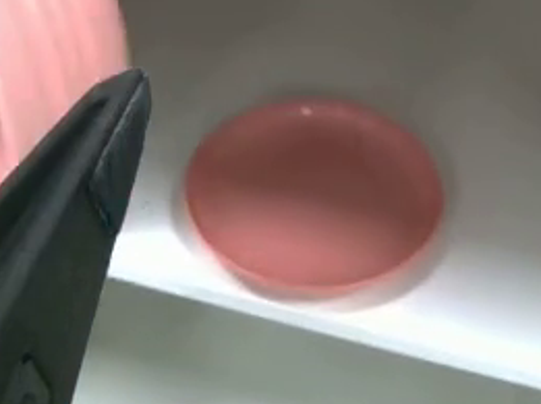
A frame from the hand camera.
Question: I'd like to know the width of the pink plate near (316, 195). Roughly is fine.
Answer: That'd be about 16 centimeters.

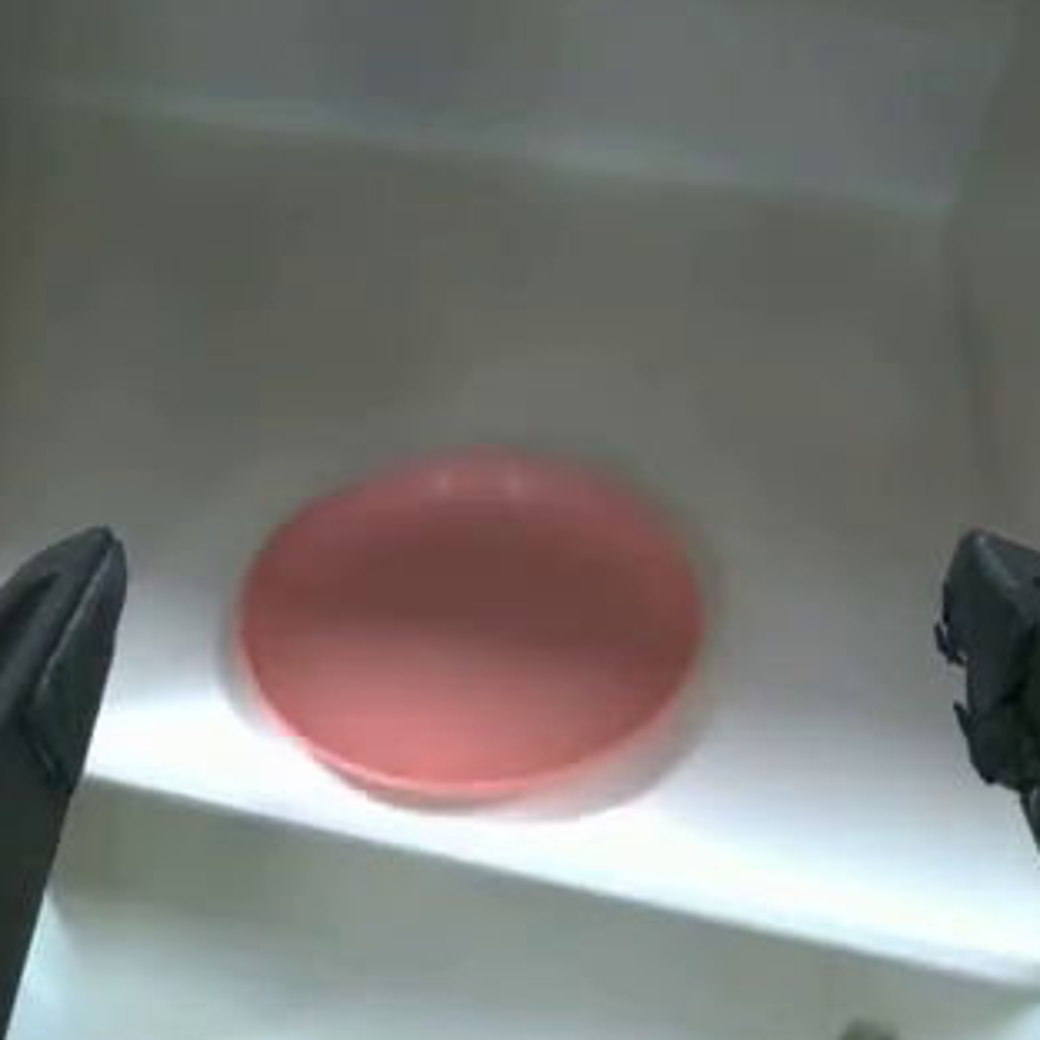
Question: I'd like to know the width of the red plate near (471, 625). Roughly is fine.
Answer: That'd be about 17 centimeters.

